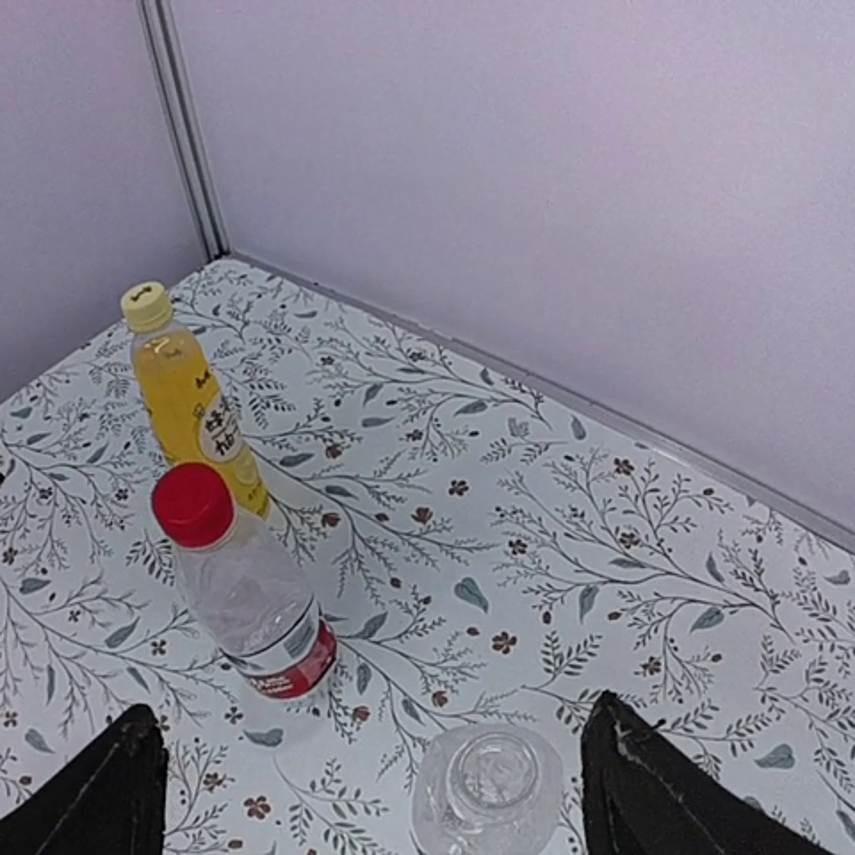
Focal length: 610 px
the depth move for the yellow bottle to reach the red cap at x=193, y=506, relative to the camera, is closer
Toward the red cap at x=193, y=506, the yellow cap at x=145, y=303 must move in the image in this vertical direction: down.
The gripper lines up with the yellow bottle by moving to the left.
Answer: to be horizontally centred in the photo, the red cap at x=193, y=506 moves right.
Looking at the gripper, you'd find the yellow cap at x=145, y=303 off to the left in this shot.
